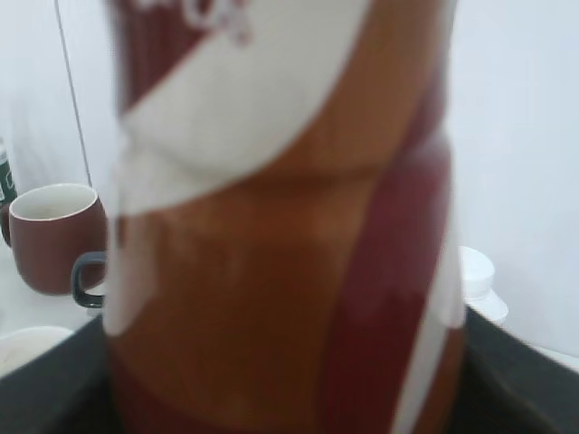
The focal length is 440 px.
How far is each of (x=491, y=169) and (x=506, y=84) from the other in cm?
7.6

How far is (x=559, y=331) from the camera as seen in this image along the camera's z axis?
0.414 metres

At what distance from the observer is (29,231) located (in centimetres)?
40.7

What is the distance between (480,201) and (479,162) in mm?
39

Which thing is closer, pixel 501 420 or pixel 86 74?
pixel 501 420

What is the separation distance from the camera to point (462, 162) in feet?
1.356

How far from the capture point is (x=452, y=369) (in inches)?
3.02

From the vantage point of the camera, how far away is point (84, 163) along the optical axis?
2.109ft

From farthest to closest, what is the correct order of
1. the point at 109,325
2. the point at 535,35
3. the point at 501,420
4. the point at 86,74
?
the point at 86,74
the point at 535,35
the point at 109,325
the point at 501,420

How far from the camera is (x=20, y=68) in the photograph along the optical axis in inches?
24.15

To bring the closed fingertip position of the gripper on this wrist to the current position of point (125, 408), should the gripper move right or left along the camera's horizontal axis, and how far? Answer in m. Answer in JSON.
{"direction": "left", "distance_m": 0.027}

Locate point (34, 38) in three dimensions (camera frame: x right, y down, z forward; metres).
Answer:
(-0.334, -0.211, 0.582)

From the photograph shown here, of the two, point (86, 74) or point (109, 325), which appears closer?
point (109, 325)

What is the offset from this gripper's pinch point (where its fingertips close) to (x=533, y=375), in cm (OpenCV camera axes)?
(3.8, 0.1, -5.3)

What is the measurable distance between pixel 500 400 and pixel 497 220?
0.397 meters

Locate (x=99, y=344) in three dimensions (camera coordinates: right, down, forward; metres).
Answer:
(-0.034, 0.025, 0.079)

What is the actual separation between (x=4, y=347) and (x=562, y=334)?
1.519ft

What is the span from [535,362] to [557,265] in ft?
1.309

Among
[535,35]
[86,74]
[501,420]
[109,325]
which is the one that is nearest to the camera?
[501,420]

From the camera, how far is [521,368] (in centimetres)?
7.0

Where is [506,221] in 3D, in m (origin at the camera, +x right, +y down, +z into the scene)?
(0.201, 0.020, 0.419)

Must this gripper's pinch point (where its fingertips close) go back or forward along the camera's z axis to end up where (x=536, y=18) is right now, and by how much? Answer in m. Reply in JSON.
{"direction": "forward", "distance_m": 0.242}

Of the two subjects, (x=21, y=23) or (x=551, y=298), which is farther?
(x=21, y=23)

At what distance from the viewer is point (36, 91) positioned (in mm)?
621

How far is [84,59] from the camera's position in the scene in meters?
0.571

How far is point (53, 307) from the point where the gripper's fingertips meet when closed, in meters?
0.340

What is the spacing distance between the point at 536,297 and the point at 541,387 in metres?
0.416
